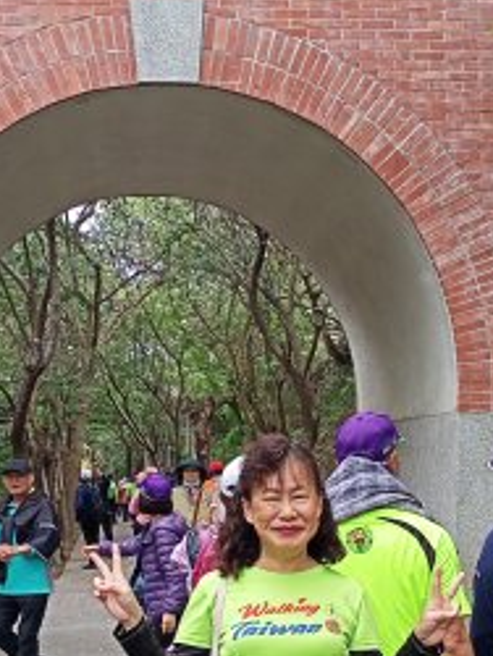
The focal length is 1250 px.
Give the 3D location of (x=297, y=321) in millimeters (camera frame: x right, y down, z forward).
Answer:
(847, -90, 20929)

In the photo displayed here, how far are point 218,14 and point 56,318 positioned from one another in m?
10.9

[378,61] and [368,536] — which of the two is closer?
[368,536]

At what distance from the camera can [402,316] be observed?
9.72 metres

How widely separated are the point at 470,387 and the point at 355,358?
150 inches

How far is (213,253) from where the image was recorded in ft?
62.5

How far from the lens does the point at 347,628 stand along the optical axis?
2.71 meters

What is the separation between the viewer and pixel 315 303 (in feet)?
54.5

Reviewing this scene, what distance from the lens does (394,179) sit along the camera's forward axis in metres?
8.39

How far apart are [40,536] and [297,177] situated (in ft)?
11.4

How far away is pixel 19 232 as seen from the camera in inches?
430

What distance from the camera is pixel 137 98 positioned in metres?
8.61

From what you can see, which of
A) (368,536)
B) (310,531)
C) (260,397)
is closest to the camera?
(310,531)

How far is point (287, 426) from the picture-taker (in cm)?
2063

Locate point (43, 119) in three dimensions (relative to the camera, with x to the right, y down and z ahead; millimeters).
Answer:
(-1336, -1351, 8512)

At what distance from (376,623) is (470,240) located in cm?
569

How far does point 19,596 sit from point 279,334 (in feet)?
42.7

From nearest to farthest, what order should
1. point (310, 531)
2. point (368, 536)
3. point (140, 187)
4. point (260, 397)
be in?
point (310, 531) < point (368, 536) < point (140, 187) < point (260, 397)

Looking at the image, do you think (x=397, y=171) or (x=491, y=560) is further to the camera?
(x=397, y=171)

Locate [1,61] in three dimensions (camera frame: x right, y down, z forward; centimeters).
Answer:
(-154, -165, 817)

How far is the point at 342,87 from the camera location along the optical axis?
8.38m

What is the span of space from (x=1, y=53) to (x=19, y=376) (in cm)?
1776
